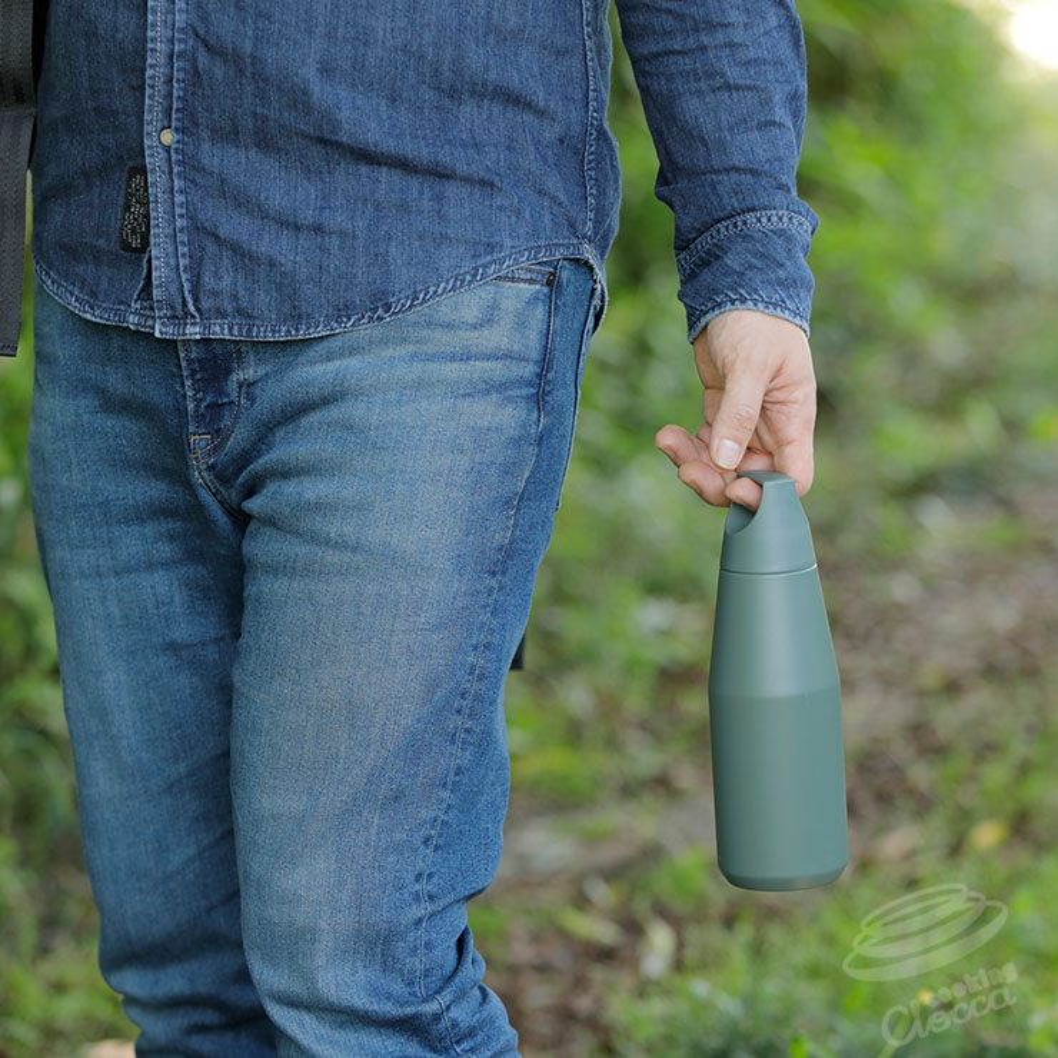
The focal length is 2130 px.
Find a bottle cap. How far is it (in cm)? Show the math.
Position in the image: (768, 529)
Endpoints: (758, 572), (781, 473)
Apparent size = √((781 - 758)² + (572 - 473)²) = 102 px
True size ≈ 6.4 cm
Distance = focal length × true size / apparent size = 2130 × 6.4 / 102 = 133.6 cm
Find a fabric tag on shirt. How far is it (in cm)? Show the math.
Position in the image: (136, 212)
Endpoints: (135, 252), (136, 166)
Apparent size = √((136 - 135)² + (252 - 166)²) = 86 px
True size ≈ 5.3 cm
Distance = focal length × true size / apparent size = 2130 × 5.3 / 86 = 131.3 cm
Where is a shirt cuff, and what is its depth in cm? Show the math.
Position in the image: (749, 269)
Endpoints: (679, 292), (808, 248)
Apparent size = √((808 - 679)² + (292 - 248)²) = 136 px
True size ≈ 8.7 cm
Distance = focal length × true size / apparent size = 2130 × 8.7 / 136 = 136.3 cm
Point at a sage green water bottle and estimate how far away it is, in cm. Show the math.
Position in the image: (775, 702)
Endpoints: (764, 471), (784, 888)
Apparent size = √((784 - 764)² + (888 - 471)²) = 417 px
True size ≈ 26.7 cm
Distance = focal length × true size / apparent size = 2130 × 26.7 / 417 = 136.4 cm
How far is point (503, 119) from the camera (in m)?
1.303
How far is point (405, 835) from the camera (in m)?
1.286
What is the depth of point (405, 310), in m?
1.282
